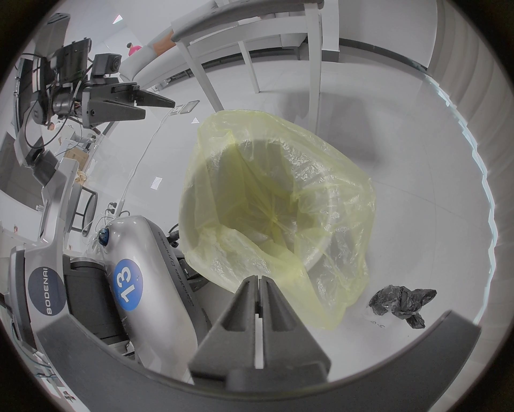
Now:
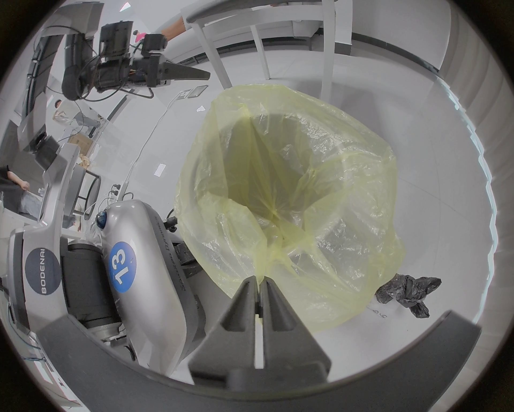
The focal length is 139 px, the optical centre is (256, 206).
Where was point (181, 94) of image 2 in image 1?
[174, 109]
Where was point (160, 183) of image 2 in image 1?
[158, 198]
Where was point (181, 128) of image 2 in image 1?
[176, 142]
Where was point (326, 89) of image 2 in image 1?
[314, 101]
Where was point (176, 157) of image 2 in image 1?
[172, 172]
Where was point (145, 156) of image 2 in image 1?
[142, 171]
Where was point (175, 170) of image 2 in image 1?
[173, 185]
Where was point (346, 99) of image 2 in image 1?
[336, 107]
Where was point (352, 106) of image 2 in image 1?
[342, 114]
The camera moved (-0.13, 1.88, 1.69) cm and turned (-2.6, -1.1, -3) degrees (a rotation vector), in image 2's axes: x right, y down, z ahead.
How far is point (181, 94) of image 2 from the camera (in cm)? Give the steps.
In image 1: (174, 109)
Lens distortion: too large to triangulate
Depth by eye ≈ 83.4 cm
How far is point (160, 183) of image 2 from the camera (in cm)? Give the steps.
In image 1: (158, 198)
Lens distortion: too large to triangulate
Depth by eye ≈ 57.0 cm
